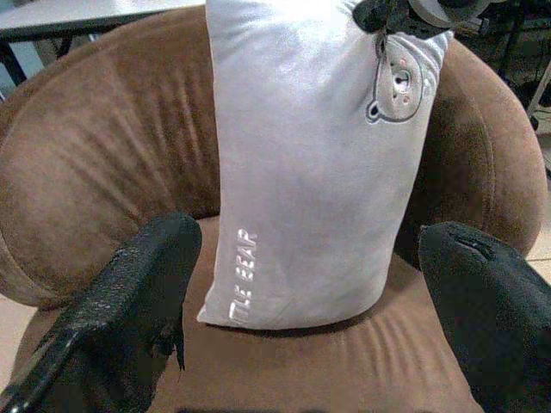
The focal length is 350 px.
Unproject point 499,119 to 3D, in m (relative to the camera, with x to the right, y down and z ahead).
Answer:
(0.290, -0.115, 0.448)

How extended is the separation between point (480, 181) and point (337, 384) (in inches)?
12.43

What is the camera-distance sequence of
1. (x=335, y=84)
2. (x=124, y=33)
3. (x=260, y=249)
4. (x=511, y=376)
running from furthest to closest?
1. (x=124, y=33)
2. (x=260, y=249)
3. (x=335, y=84)
4. (x=511, y=376)

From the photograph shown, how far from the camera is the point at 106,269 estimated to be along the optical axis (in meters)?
0.07

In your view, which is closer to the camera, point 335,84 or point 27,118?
point 335,84

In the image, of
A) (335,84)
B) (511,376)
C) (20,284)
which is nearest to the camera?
(511,376)

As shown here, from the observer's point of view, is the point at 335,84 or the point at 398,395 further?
the point at 398,395

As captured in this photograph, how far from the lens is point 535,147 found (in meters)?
0.44

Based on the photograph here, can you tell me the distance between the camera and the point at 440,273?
0.293 feet

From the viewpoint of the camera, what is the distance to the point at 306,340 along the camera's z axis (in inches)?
18.75

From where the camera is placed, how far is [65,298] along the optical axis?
58.3 centimetres

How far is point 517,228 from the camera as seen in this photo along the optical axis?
1.487ft

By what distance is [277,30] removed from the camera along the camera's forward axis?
31.5 centimetres

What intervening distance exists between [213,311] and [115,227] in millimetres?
280

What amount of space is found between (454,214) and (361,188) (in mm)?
196

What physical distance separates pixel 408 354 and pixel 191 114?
50.8cm

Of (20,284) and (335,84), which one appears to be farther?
(20,284)

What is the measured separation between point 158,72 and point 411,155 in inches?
17.82

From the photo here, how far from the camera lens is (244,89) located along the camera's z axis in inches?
13.19

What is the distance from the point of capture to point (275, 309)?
16.95 inches

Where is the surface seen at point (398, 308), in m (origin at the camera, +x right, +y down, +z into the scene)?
(0.178, 0.146, 0.506)

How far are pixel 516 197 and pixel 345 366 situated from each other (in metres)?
0.31

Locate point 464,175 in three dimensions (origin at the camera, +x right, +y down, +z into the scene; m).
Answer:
(0.250, -0.043, 0.460)
